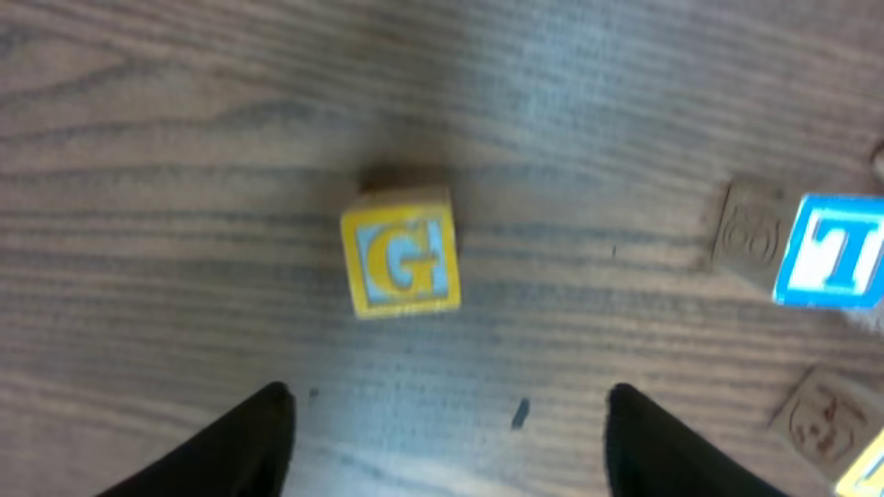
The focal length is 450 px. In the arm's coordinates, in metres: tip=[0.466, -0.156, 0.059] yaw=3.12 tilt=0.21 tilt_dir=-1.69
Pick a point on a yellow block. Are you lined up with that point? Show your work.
Yellow block: pixel (397, 225)
Going straight down, the gripper lands at: (437, 301)
Offset right in the image ≈ -0.011 m
Offset up in the image ≈ 0.033 m
Image right, in the arm's axes = (cos(yaw), sin(yaw)) = (cos(3.12), sin(3.12)) = (-1.000, 0.022)
Image up, in the arm's axes = (-sin(yaw), cos(yaw)) = (-0.022, -1.000)
Move = offset right × image right + offset up × image up = -0.011 × (-1.000, 0.022) + 0.033 × (-0.022, -1.000) = (0.010, -0.033) m
New position = tip + move = (0.466, -0.156) + (0.010, -0.033) = (0.476, -0.189) m
Distance to move = √(0.010² + (-0.033)²) = 0.034 m
Lined up (within 0.02 m)? 0.034 ≥ 0.02, so no
